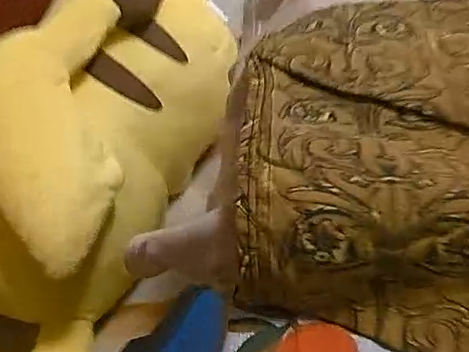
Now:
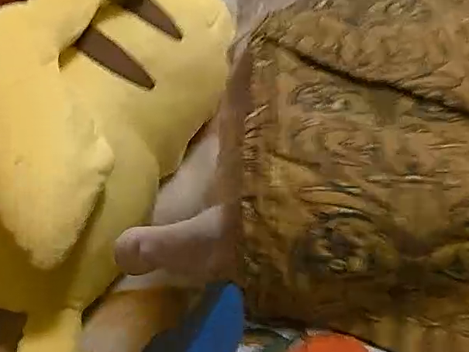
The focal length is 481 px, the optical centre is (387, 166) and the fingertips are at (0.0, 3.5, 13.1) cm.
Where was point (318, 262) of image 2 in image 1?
[304, 254]
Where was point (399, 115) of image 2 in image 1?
[382, 124]
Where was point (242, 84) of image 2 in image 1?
[240, 102]
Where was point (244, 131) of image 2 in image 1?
[239, 141]
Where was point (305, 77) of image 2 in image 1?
[295, 93]
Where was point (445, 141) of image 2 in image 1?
[423, 147]
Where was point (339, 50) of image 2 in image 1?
[327, 67]
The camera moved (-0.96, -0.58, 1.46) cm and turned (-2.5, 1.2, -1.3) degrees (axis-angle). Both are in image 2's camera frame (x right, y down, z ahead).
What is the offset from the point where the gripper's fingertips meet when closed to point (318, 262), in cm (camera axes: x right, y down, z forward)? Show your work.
Match in image 1: (304, 254)
Lens distortion: small
Without the rotation = (304, 254) rotated by (2.5, -1.2, 1.3) degrees = (292, 231)
Disparity in y = 231 − 262 = -31 px
Pixels from centre = 231 − 166 = 65 px
Depth = (focal length × move down − pixels from centre × move ahead) / disparity = (481 × (-0.58) − 65 × 1.46) / (-31) = (-278.98 − 94.9) / (-31) = -373.88 / (-31) = 12.1 cm
Right of the camera = (x − centre x) × depth / focal length = (318 − 387) × 12.1 / 481 = -1.7 cm
Down from the camera = (y − centre y) × depth / focal length = (262 − 166) × 12.1 / 481 = 2.4 cm
From the fingertips = (right, down, depth) − fingertips = (-1.7, 2.4, 12.1) − (0.0, 3.5, 13.1) = (-1.7, -1.1, -1.0) cm
Would closing now pinch that exact spot? maybe
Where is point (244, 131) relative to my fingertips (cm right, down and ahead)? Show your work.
Match in image 1: (239, 141)
Lens distortion: small
Without the rotation = (239, 141) rotated by (2.5, -1.2, 1.3) degrees = (228, 116)
Disparity in x = 228 − 244 = -16 px
Pixels from centre = 228 − 387 = -159 px
Depth = (focal length × move right − pixels from centre × move ahead) / disparity = (481 × (-0.96) − (-159) × 1.46) / (-16) = (-461.76 − (-232.14)) / (-16) = -229.62 / (-16) = 14.4 cm
Right of the camera = (x − centre x) × depth / focal length = (244 − 387) × 14.4 / 481 = -4.3 cm
Down from the camera = (y − centre y) × depth / focal length = (131 − 166) × 14.4 / 481 = -1.0 cm
From the fingertips = (right, down, depth) − fingertips = (-4.3, -1.0, 14.4) − (0.0, 3.5, 13.1) = (-4.3, -4.5, 1.3) cm
Would closing now pinch that exact spot? no
